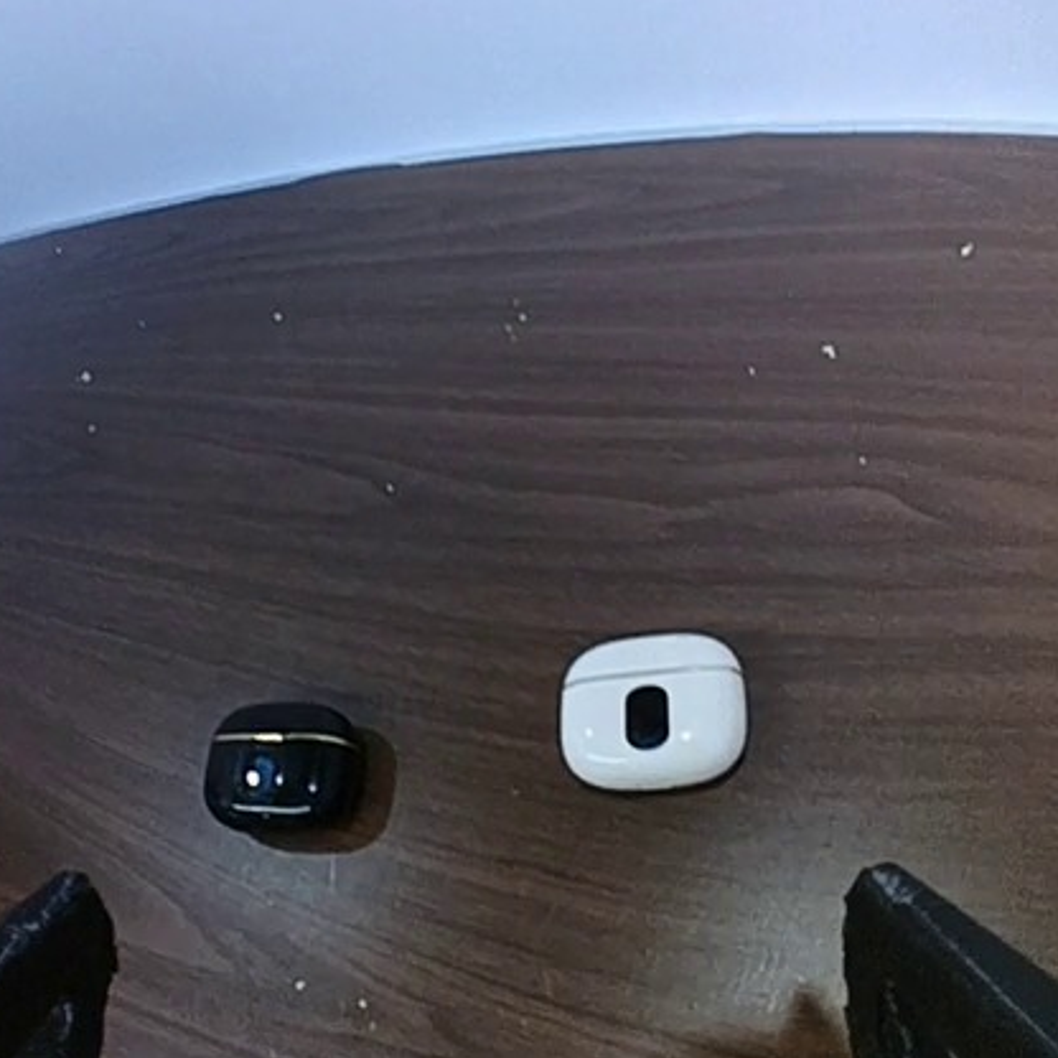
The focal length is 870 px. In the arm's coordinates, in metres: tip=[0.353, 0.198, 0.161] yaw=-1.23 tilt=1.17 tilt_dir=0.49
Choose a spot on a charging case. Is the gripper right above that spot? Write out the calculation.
Charging case: pixel (652, 708)
Going straight down, the gripper lands at: (665, 1023)
Error right in the picture ~ 0.009 m
Error up in the picture ~ 0.084 m
Picture right, in the arm's axes = (cos(yaw), sin(yaw)) = (cos(-1.23), sin(-1.23)) = (0.334, -0.942)
Picture up, in the arm's axes = (-sin(yaw), cos(yaw)) = (0.942, 0.334)
Move = error right * picture right + error up * picture up = 0.009 * (0.334, -0.942) + 0.084 * (0.942, 0.334) = (0.082, 0.020) m
New position = tip + move = (0.353, 0.198) + (0.082, 0.020) = (0.435, 0.218) m
Length of the move = sqrt(0.082**2 + 0.020**2) = 0.084 m
Lined up (within 0.02 m)? 0.084 >= 0.02, so no
